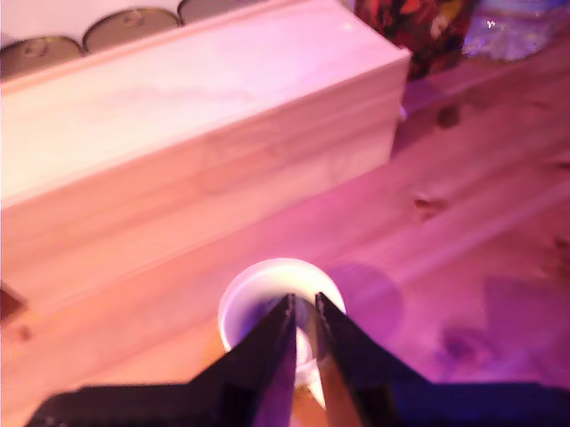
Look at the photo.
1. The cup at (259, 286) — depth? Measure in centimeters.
29.7cm.
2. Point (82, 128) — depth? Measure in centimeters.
31.4cm.
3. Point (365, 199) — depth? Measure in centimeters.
42.5cm.
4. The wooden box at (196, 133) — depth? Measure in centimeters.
29.8cm.
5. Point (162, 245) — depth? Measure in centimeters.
37.5cm.
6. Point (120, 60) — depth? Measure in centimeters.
37.5cm.
